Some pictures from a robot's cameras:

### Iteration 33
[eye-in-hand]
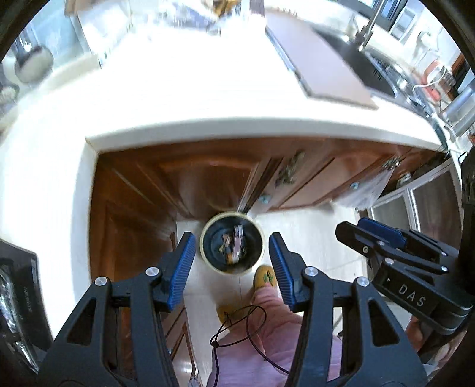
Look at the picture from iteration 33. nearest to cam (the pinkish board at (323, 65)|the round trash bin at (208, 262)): pinkish board

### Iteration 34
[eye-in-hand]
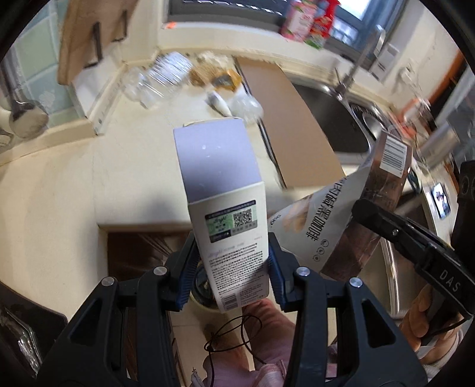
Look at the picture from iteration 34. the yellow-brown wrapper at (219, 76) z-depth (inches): 15.4

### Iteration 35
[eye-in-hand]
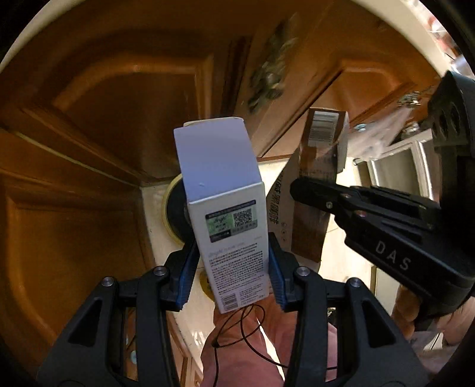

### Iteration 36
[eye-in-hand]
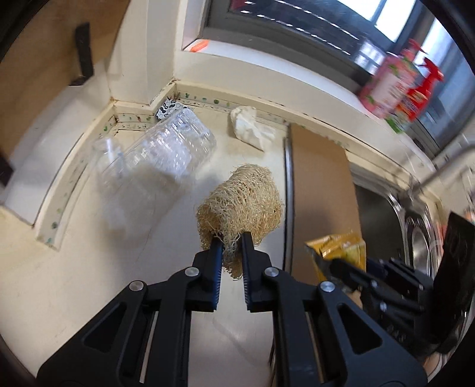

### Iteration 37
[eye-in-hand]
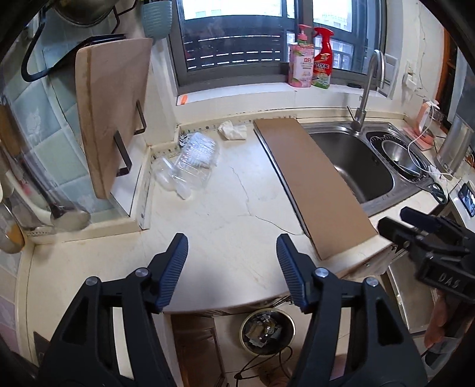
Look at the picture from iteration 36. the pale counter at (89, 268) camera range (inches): 6.7
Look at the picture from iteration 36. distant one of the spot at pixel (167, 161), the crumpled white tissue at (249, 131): crumpled white tissue at (249, 131)
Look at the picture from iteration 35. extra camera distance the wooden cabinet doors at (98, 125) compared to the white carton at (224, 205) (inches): 4.3
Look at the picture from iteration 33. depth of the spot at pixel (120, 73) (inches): 9.1
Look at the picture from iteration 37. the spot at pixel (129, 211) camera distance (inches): 13.8
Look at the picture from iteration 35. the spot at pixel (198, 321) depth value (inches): 26.3
